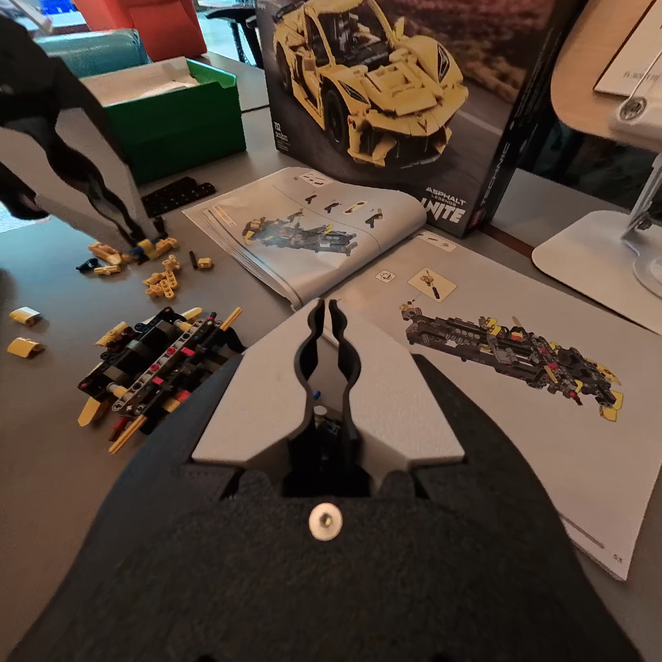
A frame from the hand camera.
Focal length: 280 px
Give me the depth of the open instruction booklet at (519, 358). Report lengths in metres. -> That's 0.223 m.
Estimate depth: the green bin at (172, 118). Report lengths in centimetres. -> 41.4 cm, roughly.
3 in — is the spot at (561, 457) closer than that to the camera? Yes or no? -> no
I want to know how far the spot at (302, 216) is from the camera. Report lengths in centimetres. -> The spot at (302, 216) sits about 35.9 cm away.
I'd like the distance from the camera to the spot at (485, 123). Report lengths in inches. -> Estimated at 9.7 in.
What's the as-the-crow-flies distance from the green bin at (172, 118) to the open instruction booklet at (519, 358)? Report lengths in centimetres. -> That's roughly 54.9 cm.
